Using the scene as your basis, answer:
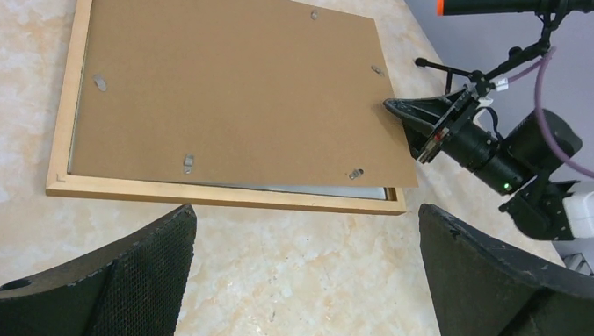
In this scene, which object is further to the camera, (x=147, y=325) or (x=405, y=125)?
(x=405, y=125)

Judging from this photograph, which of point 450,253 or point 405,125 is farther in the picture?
point 405,125

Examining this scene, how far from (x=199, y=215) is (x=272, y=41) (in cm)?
26.5

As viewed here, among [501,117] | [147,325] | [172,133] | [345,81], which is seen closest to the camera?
[147,325]

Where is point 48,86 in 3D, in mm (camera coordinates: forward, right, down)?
(394, -255, -84)

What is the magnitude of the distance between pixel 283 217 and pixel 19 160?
273 millimetres

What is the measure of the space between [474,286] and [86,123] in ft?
1.296

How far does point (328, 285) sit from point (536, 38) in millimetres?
619

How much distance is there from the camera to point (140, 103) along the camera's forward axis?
41.8 cm

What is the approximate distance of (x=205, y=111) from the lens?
17.38 inches

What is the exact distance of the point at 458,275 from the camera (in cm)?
10.9

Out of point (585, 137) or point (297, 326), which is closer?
point (297, 326)

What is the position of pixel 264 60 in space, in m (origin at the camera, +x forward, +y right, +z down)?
(0.510, -0.043, -0.144)

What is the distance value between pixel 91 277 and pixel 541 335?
3.54 inches

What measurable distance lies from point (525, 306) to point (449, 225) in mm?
44

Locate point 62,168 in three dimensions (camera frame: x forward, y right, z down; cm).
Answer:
(35.5, -21.7, 0.1)

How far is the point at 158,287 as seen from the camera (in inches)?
4.36

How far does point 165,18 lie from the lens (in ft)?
1.568

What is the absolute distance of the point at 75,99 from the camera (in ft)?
1.259

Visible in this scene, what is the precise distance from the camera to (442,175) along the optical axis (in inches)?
25.35

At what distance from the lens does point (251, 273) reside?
0.419 meters

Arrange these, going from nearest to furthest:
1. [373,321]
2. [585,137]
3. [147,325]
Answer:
[147,325]
[373,321]
[585,137]

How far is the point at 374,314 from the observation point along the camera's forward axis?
47.4 centimetres
